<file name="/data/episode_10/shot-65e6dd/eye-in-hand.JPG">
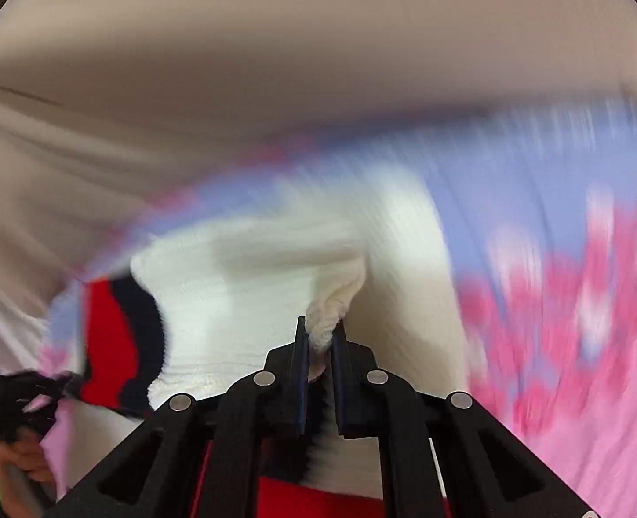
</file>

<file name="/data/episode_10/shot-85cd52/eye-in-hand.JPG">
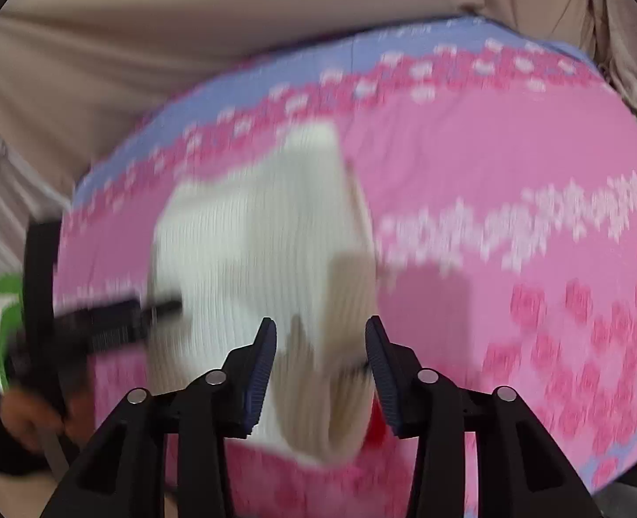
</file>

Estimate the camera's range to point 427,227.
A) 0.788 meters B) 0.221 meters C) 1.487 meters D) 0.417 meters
B) 0.221 meters
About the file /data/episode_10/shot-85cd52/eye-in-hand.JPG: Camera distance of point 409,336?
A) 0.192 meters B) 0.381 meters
A) 0.192 meters
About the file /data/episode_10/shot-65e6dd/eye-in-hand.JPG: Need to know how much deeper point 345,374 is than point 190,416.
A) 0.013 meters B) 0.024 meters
B) 0.024 meters
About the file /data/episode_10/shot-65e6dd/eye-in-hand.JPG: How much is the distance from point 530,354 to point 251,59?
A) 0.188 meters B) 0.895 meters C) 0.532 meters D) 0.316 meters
D) 0.316 meters
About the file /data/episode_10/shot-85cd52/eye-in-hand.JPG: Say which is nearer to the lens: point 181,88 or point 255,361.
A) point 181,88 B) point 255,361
B) point 255,361
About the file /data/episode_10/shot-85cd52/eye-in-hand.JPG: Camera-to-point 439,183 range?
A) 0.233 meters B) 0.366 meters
A) 0.233 meters
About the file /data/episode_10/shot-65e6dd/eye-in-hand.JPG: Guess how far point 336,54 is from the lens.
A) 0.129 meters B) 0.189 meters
B) 0.189 meters
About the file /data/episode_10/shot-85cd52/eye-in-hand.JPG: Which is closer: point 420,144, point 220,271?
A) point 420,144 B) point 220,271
B) point 220,271
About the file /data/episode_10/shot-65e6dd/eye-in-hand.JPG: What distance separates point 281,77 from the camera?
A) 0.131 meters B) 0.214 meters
B) 0.214 meters
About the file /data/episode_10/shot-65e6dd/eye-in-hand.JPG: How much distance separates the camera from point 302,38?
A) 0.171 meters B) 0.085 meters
A) 0.171 meters
